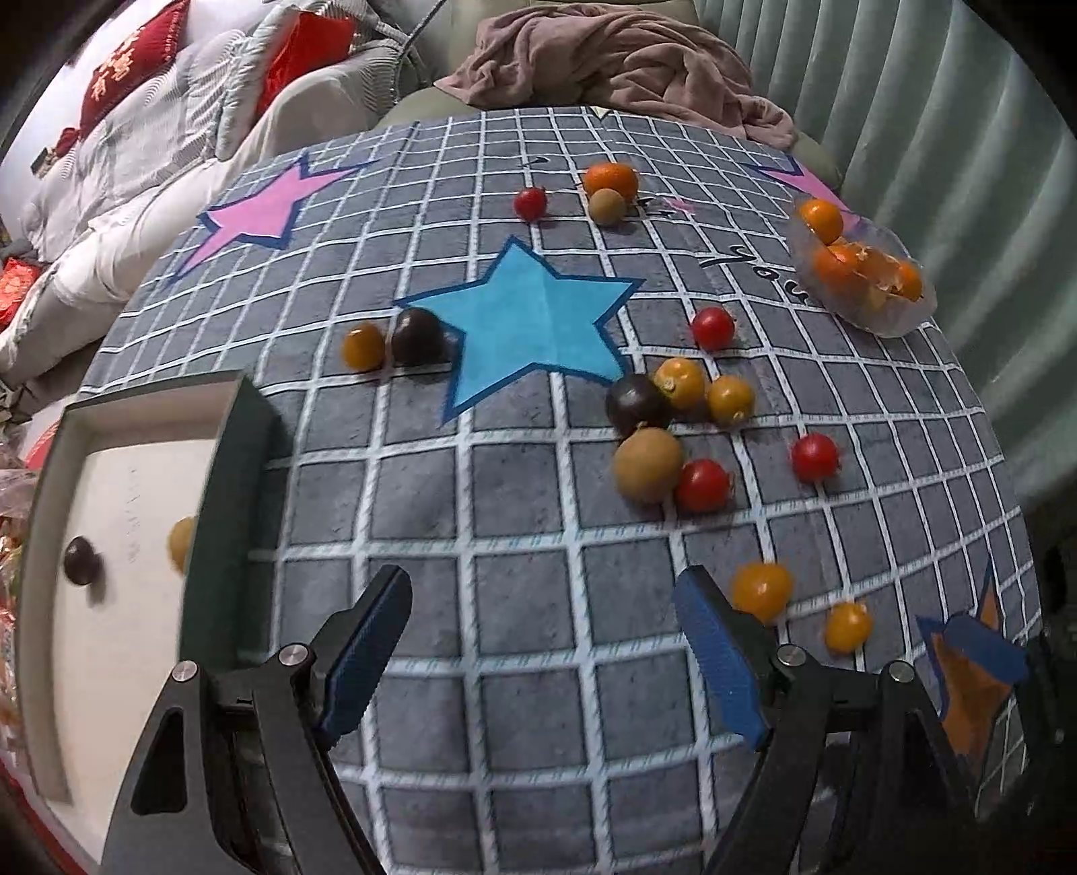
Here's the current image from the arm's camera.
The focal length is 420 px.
1. In a depth visualization where nearer surfaces are drawn brighter, which would appear darker, the orange at (607, 174) or the tan round fruit at (648, 463)? Format: JSON
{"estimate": "the orange"}
2. When a scanner sweeps this picture from top to bottom, does it reach the orange at (607, 174) later than the blue star at (525, 317)? Format: JSON
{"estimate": "no"}
3. Moving at the same steady speed straight from the camera, which could the gripper reach first, the small dark fruit at (637, 402) or the orange at (607, 174)? Format: JSON
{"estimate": "the small dark fruit"}
